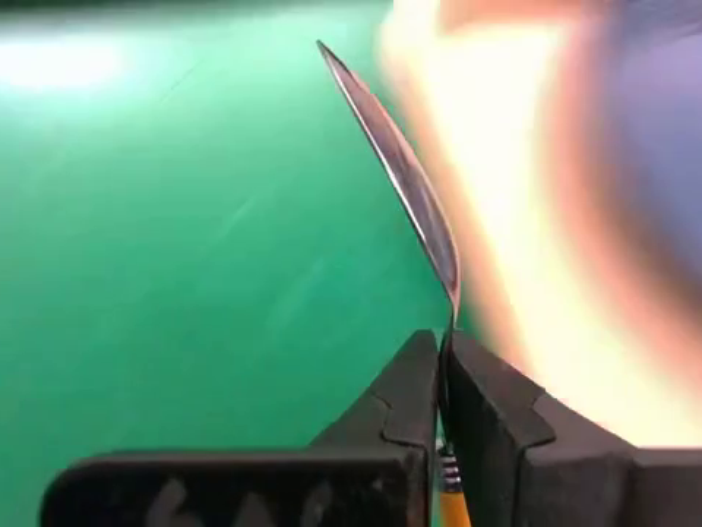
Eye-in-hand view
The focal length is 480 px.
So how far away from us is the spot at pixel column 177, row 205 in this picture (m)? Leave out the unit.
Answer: 0.215
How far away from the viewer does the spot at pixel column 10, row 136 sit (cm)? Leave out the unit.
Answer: 22.3
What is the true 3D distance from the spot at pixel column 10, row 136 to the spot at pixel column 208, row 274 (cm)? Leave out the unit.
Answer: 11.0
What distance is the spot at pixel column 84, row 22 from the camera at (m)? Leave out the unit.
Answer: 0.249
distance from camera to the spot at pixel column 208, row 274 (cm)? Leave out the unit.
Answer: 20.4
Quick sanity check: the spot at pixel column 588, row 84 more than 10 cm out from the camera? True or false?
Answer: true
